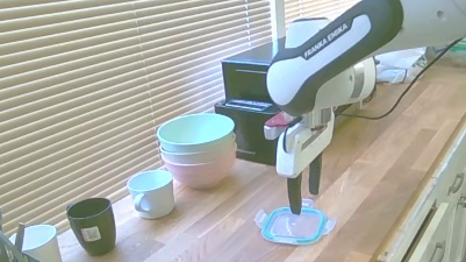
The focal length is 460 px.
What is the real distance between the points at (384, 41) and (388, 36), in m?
0.008
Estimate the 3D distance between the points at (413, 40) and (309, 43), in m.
0.138
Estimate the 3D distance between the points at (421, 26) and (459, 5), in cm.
4.5
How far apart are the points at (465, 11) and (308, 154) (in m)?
0.396
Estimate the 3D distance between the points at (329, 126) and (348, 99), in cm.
20.5
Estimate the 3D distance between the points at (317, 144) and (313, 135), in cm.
3.1
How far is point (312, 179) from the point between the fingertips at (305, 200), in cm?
4.9
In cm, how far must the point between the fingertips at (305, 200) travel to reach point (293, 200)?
5.8
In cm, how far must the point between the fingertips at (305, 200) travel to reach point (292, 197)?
6.3
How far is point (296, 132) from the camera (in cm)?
77.8
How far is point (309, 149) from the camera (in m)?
0.828
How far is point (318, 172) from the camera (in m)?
0.922
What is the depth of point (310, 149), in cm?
83.3
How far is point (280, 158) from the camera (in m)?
0.775
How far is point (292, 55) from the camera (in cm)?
63.2
